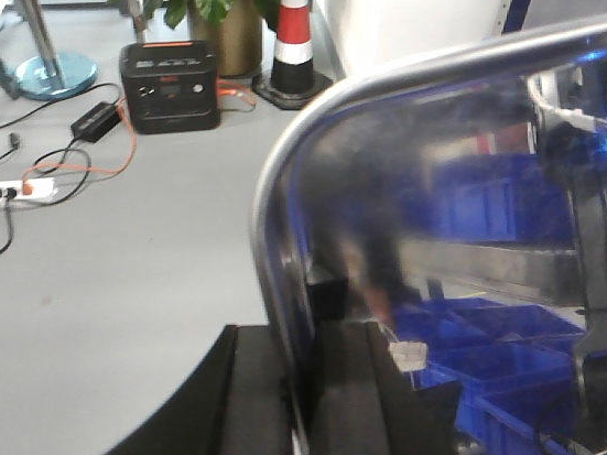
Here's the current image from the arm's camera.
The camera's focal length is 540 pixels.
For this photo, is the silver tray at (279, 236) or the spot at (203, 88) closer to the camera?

the silver tray at (279, 236)

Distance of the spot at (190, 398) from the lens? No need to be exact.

roughly 94 mm

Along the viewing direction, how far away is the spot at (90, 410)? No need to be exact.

roughly 1185 mm

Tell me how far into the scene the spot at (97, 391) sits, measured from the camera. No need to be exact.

roughly 1213 mm

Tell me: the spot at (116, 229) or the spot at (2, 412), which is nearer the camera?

the spot at (2, 412)

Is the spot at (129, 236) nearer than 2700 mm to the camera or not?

yes

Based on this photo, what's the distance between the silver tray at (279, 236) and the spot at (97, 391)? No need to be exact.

roughly 1232 mm

